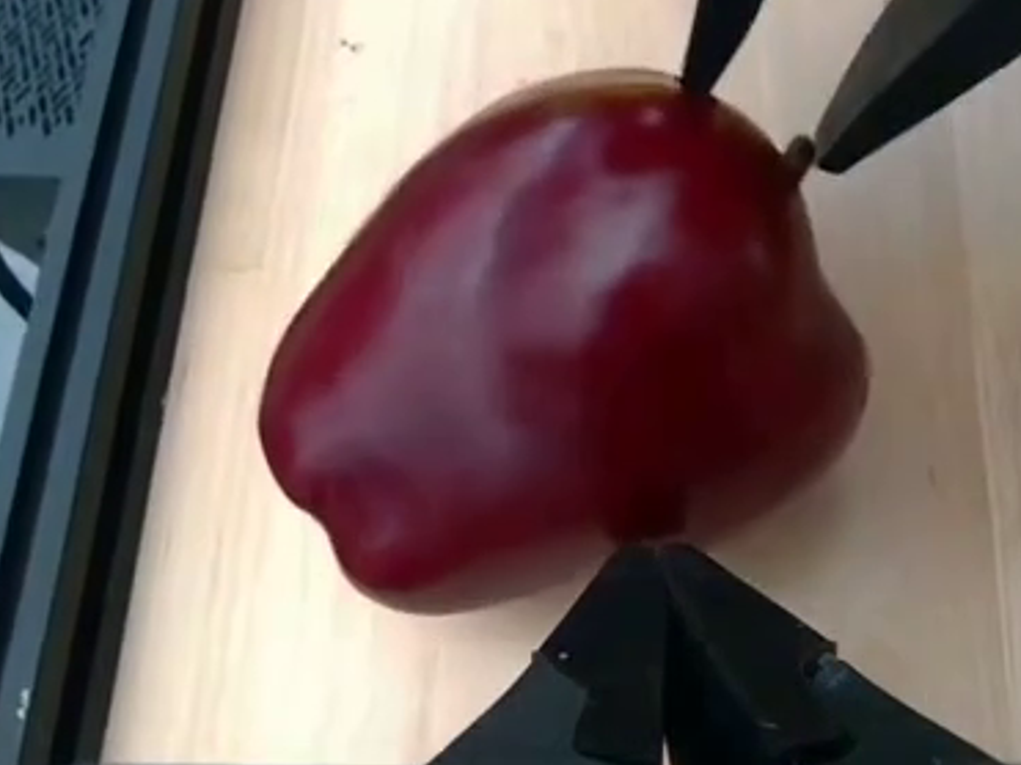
Query: Tell me how far into the scene the dark red apple at pixel (571, 361) sits, measured from the camera. Give it in centimetres.
Result: 10.6 cm
Query: need width of the dark red apple at pixel (571, 361)
Give it in centimetres.
Result: 7.8 cm
